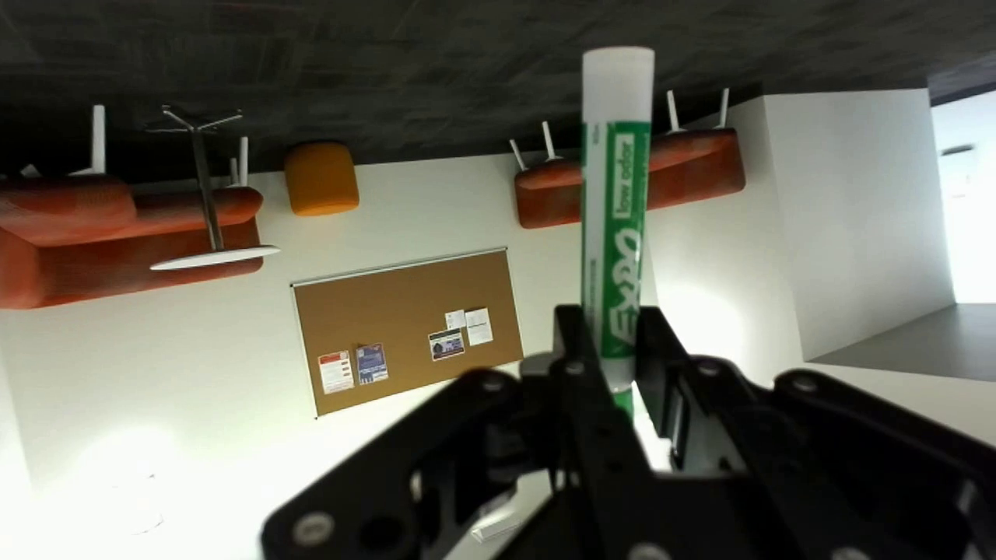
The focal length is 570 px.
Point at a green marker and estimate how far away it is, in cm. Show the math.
Pixel: (617, 68)
Endpoints: (582, 229), (642, 231)
Size in pixels = √((642 − 582)² + (231 − 229)²) = 60 px
Actual size ≈ 1.5 cm
Depth = focal length × actual size / size in pixels = 570 × 1.5 / 60 = 14.2 cm
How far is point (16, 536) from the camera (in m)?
3.269
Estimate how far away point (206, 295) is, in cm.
377.8
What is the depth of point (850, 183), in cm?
449.1
